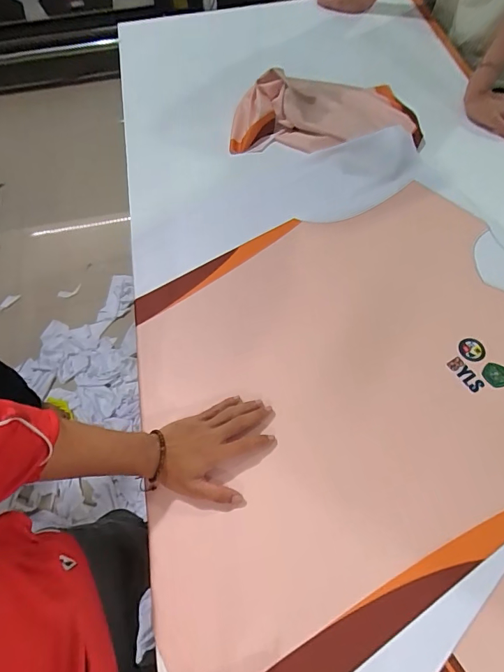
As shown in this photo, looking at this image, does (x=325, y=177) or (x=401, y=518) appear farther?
(x=325, y=177)

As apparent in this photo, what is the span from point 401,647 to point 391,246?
21.20 inches

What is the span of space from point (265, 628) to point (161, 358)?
380mm

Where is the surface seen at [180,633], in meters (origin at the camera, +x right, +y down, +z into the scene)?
(-0.083, 0.344, 0.467)

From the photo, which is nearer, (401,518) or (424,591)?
(424,591)

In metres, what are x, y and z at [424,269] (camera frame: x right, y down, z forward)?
(0.277, -0.107, 0.647)

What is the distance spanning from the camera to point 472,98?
76.4cm

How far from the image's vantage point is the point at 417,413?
1.915 feet

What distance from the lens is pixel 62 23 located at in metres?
2.115

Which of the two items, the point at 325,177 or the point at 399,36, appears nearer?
the point at 325,177

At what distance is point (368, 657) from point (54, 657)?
328 millimetres

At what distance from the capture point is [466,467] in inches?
21.29

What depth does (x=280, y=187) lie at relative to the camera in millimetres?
744

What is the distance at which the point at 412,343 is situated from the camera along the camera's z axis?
61.5 centimetres

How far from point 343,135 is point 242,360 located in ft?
1.673

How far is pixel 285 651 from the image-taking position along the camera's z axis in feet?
1.490

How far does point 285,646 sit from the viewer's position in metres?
0.457

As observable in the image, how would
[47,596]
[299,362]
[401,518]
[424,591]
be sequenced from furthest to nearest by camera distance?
[299,362] → [401,518] → [424,591] → [47,596]

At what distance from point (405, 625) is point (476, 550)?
123 millimetres

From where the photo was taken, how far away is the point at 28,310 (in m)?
1.733

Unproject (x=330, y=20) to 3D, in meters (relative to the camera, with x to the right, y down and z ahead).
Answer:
(0.182, -0.732, 0.937)

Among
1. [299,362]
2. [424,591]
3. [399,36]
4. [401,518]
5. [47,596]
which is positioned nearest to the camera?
[47,596]

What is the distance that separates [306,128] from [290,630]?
81.6 cm
